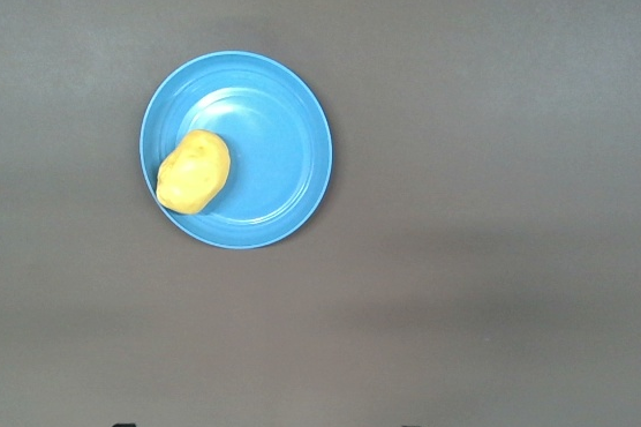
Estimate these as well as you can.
In photo terms, if a rope tied to the potato is pulled rightwards, does the potato move toward the centre or away from the centre?
=> Toward the centre.
If I pad the canvas so the potato ends up centred, which side needs no padding, left or right?
=> Right.
